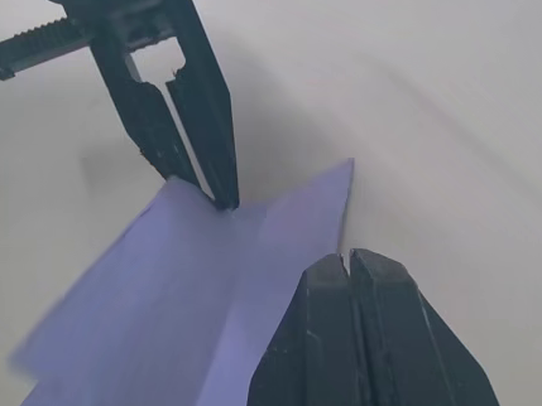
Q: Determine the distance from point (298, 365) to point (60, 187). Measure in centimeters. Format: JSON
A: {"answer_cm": 18.3}
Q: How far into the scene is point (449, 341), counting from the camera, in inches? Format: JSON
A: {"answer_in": 2.6}
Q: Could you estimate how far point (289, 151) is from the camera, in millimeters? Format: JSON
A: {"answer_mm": 218}
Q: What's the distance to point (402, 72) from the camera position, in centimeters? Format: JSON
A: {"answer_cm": 25.1}
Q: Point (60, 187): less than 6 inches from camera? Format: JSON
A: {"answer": false}
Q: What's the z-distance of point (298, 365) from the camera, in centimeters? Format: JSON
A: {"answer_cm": 6.5}
